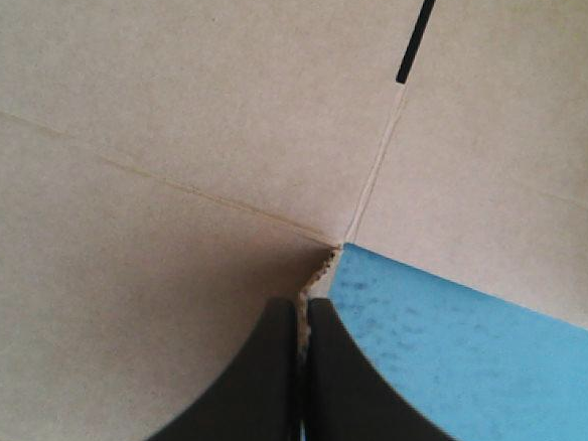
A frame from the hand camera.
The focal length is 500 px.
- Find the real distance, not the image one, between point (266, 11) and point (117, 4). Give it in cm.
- Roughly 5.3 cm.
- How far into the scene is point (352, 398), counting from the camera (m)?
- 0.078 m, roughly.
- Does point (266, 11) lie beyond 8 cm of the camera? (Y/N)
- Y
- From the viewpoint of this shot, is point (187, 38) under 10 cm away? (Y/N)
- N
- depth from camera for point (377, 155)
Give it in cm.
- Point (377, 155) sits about 20.0 cm away.
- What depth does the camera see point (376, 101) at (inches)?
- About 7.8 in from the camera.
